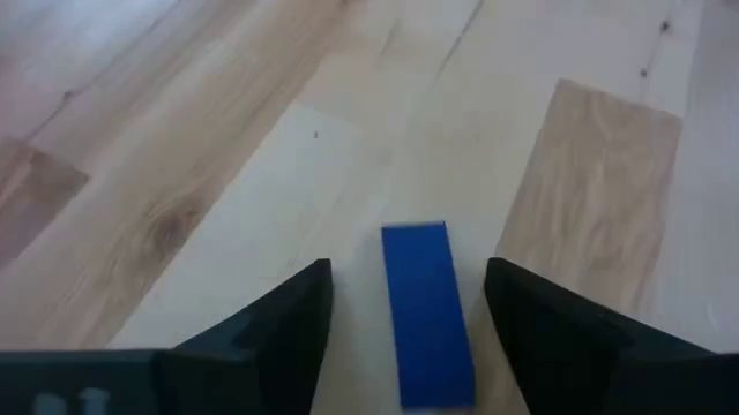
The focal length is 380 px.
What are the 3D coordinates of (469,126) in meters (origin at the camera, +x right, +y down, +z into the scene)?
(0.029, -0.026, 0.114)

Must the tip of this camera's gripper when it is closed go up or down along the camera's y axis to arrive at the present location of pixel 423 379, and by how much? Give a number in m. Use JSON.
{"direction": "down", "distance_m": 0.019}

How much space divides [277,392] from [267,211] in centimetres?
5.3

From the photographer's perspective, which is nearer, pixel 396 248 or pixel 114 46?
pixel 396 248

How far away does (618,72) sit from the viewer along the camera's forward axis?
4.75 inches

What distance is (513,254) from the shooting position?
3.81 inches

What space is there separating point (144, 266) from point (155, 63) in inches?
2.93

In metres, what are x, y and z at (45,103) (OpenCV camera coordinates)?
(-0.109, -0.036, 0.124)

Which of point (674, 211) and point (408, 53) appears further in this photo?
point (408, 53)

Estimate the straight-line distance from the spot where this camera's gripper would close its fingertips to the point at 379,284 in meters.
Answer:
0.017

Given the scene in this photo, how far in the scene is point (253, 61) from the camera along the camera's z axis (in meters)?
0.128

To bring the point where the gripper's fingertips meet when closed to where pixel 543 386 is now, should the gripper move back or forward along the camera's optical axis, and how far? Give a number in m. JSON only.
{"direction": "back", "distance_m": 0.032}

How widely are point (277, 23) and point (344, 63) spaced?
3.3cm

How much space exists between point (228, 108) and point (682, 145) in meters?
0.139

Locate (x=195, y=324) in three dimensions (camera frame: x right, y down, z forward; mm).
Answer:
(-44, 28, 93)

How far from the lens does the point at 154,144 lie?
0.115 metres

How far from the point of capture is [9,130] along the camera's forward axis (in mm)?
119

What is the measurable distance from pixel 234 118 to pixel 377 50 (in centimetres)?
5.3

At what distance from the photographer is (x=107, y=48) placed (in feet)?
0.436

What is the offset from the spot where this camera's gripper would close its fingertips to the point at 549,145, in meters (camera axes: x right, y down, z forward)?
(0.042, -0.039, 0.000)

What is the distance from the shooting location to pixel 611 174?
0.346 feet

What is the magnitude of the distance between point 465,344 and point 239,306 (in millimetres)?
56

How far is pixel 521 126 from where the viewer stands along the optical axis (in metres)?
0.113

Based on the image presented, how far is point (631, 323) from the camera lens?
0.217 feet
